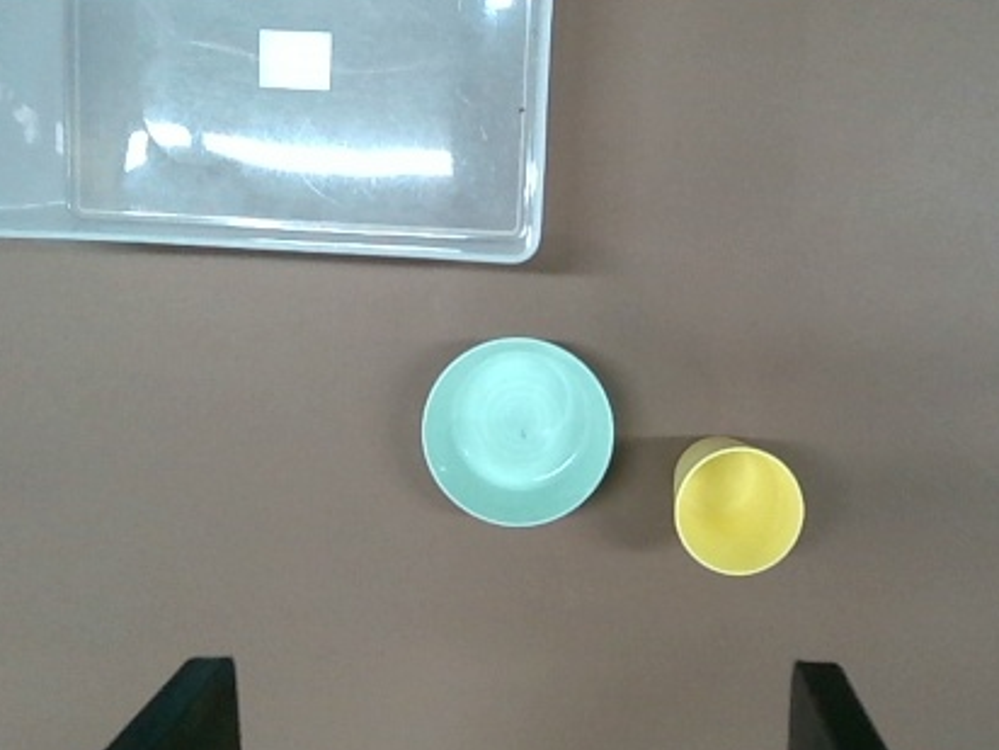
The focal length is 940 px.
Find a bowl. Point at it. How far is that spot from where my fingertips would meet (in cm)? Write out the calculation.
Where the fingertips would meet: pixel (513, 718), depth ≈ 16.4 cm
Bowl: pixel (520, 433), depth ≈ 63.0 cm
Ahead = object depth - fingertip depth = 63.0 - 16.4 = 46.6 cm
Right of the fingertips ≈ -2.5 cm
Down from the fingertips ≈ -1.5 cm
Distance = √(ahead² + right² + down²) = √(46.6² + (-2.5)² + (-1.5)²) = 46.7 cm
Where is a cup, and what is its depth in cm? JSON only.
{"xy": [735, 510], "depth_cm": 59.7}
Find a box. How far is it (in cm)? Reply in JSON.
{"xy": [10, 61], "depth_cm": 54.0}
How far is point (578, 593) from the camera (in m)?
0.646
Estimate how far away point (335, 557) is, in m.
0.640
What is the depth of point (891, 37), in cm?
60.0
